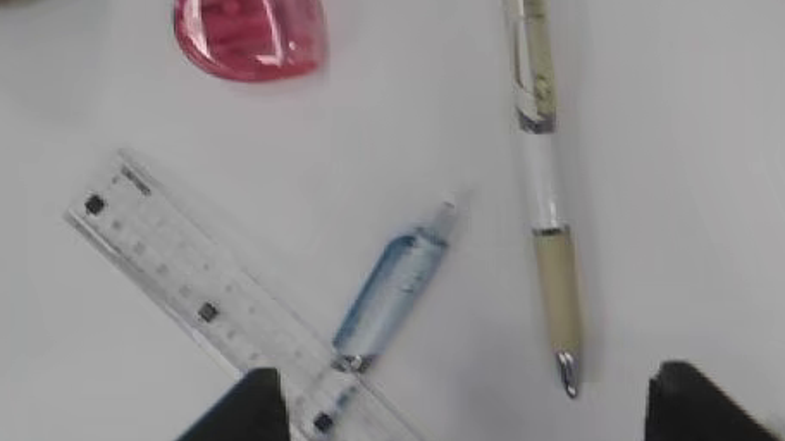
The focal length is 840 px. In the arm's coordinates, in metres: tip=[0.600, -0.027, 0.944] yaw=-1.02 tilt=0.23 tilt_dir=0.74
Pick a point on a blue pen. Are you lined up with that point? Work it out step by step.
Blue pen: pixel (400, 295)
Spot straight below the gripper: (475, 195)
Offset right in the image: about -0.023 m
Offset up in the image: about -0.030 m
Image right, in the arm's axes = (cos(yaw), sin(yaw)) = (cos(-1.02), sin(-1.02)) = (0.523, -0.852)
Image up, in the arm's axes = (-sin(yaw), cos(yaw)) = (0.852, 0.523)
Move = offset right * image right + offset up * image up = -0.023 * (0.523, -0.852) + (-0.030) * (0.852, 0.523) = (-0.038, 0.004) m
Goal = tip + move = (0.600, -0.027) + (-0.038, 0.004) = (0.562, -0.023) m
Length of the move = sqrt((-0.038)^2 + 0.004^2) = 0.038 m
Lined up (within 0.02 m)? 0.038 >= 0.02, so no
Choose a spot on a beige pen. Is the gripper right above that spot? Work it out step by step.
Beige pen: pixel (541, 161)
Spot straight below the gripper: (475, 195)
Offset right in the image: about 0.021 m
Offset up in the image: about 0.013 m
Image right, in the arm's axes = (cos(yaw), sin(yaw)) = (cos(-1.02), sin(-1.02)) = (0.523, -0.852)
Image up, in the arm's axes = (-sin(yaw), cos(yaw)) = (0.852, 0.523)
Move = offset right * image right + offset up * image up = 0.021 * (0.523, -0.852) + 0.013 * (0.852, 0.523) = (0.022, -0.011) m
Goal = tip + move = (0.600, -0.027) + (0.022, -0.011) = (0.622, -0.038) m
Length of the move = sqrt(0.022^2 + (-0.011)^2) = 0.025 m
Lined up (within 0.02 m)? 0.025 >= 0.02, so no
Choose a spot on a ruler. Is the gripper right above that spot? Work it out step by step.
Ruler: pixel (269, 347)
Spot straight below the gripper: (475, 195)
Offset right in the image: about -0.067 m
Offset up in the image: about -0.050 m
Image right, in the arm's axes = (cos(yaw), sin(yaw)) = (cos(-1.02), sin(-1.02)) = (0.523, -0.852)
Image up, in the arm's axes = (-sin(yaw), cos(yaw)) = (0.852, 0.523)
Move = offset right * image right + offset up * image up = -0.067 * (0.523, -0.852) + (-0.050) * (0.852, 0.523) = (-0.078, 0.031) m
Goal = tip + move = (0.600, -0.027) + (-0.078, 0.031) = (0.522, 0.004) m
Length of the move = sqrt((-0.078)^2 + 0.031^2) = 0.084 m
Lined up (within 0.02 m)? 0.084 >= 0.02, so no
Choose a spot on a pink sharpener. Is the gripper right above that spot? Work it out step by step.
Pink sharpener: pixel (253, 16)
Spot straight below the gripper: (475, 195)
Offset right in the image: about -0.066 m
Offset up in the image: about 0.056 m
Image right, in the arm's axes = (cos(yaw), sin(yaw)) = (cos(-1.02), sin(-1.02)) = (0.523, -0.852)
Image up, in the arm's axes = (-sin(yaw), cos(yaw)) = (0.852, 0.523)
Move = offset right * image right + offset up * image up = -0.066 * (0.523, -0.852) + 0.056 * (0.852, 0.523) = (0.013, 0.086) m
Goal = tip + move = (0.600, -0.027) + (0.013, 0.086) = (0.613, 0.059) m
Length of the move = sqrt(0.013^2 + 0.086^2) = 0.087 m
Lined up (within 0.02 m)? 0.087 >= 0.02, so no
